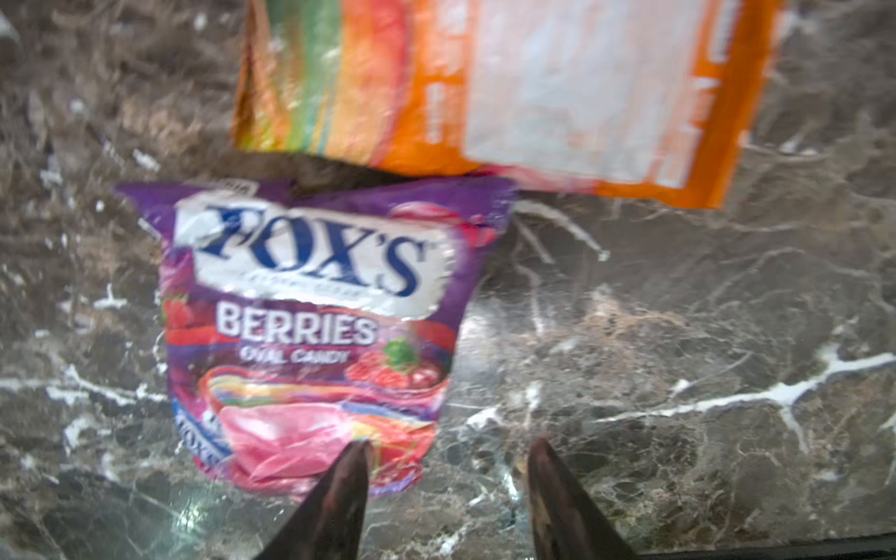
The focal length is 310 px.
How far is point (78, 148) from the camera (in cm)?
12.9
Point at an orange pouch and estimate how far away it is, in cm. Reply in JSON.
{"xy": [574, 96], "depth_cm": 8.9}
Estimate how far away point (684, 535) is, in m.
0.20
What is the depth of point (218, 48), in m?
0.12
